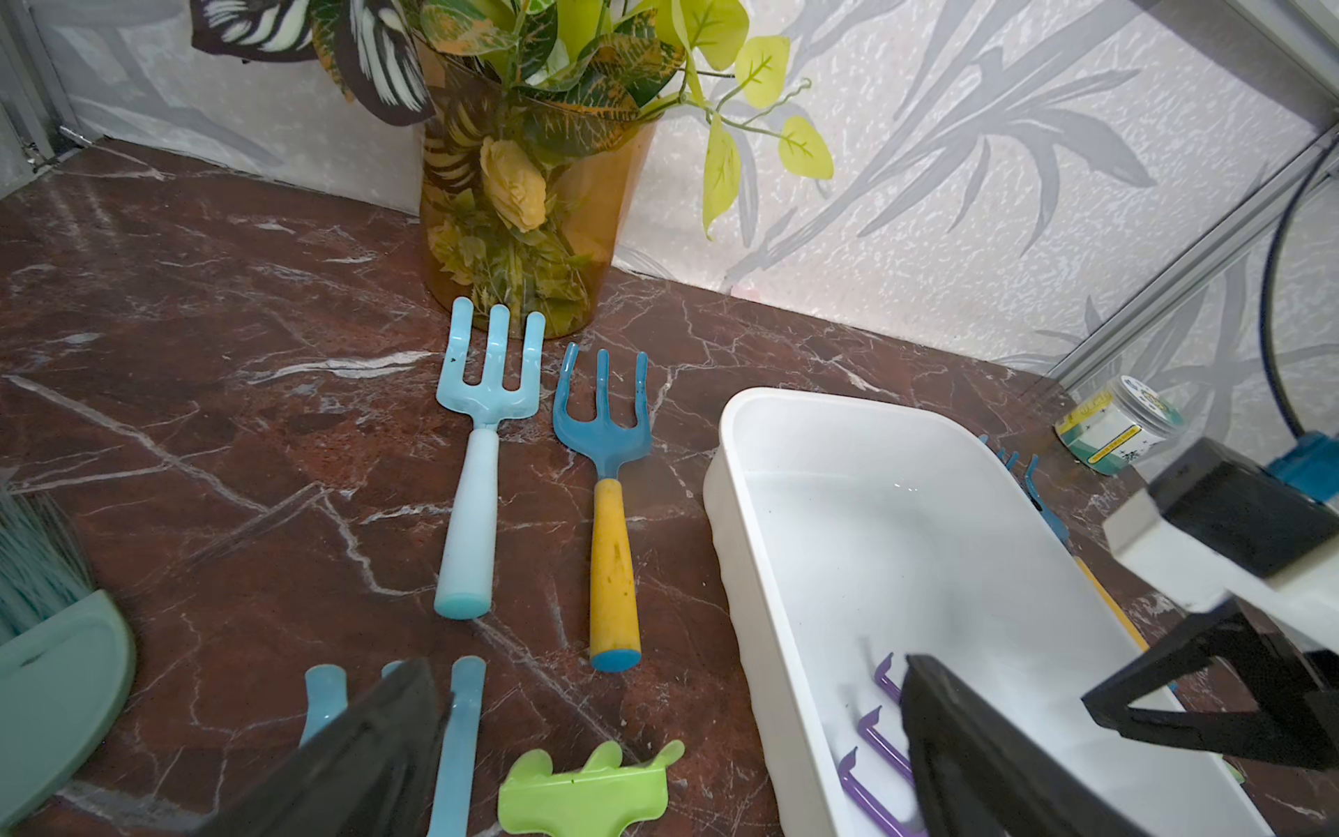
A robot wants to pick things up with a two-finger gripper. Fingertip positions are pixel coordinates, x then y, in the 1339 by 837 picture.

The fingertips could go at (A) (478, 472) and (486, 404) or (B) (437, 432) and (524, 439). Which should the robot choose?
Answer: B

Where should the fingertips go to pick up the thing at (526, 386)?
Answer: [[449, 443], [515, 449]]

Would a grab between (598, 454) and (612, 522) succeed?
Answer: No

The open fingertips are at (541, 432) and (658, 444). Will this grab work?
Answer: No

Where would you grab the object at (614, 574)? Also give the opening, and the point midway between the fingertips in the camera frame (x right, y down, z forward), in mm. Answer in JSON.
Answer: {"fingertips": [[577, 482], [633, 490]], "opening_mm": 37, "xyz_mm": [-40, 44, 306]}

